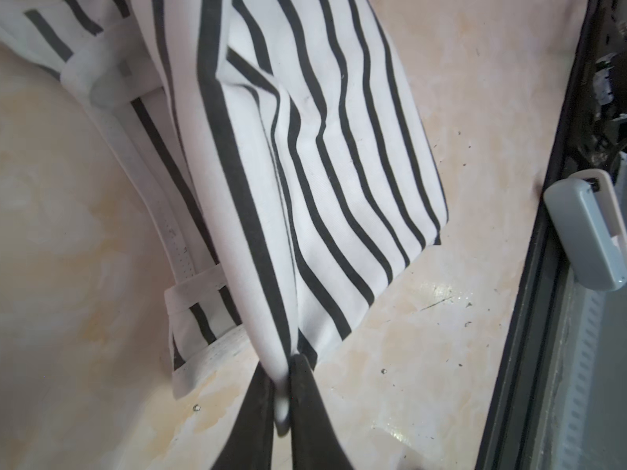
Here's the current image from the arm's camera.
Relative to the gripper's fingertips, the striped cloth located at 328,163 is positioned 3.4 cm right, 4.7 cm up and 10.5 cm forward.
